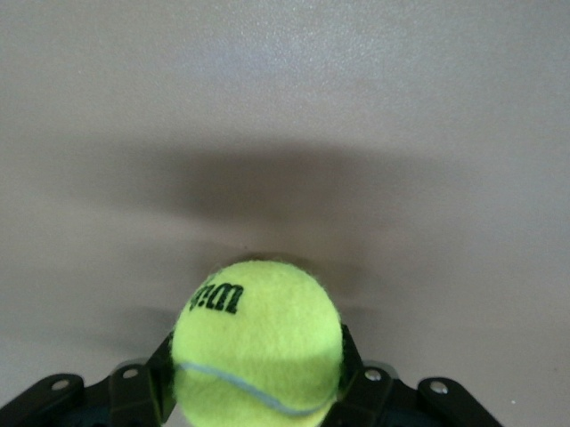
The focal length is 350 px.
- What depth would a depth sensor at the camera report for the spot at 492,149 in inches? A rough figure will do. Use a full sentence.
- Judging by eye, the spot at 492,149 is 5 inches from the camera.
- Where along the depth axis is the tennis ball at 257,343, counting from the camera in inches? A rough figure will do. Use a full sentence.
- Measured from the camera, the tennis ball at 257,343 is 4 inches away.
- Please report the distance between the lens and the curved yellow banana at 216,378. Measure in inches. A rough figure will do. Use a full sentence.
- I can't see the curved yellow banana here.
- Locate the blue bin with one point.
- I don't see the blue bin anywhere in the frame.
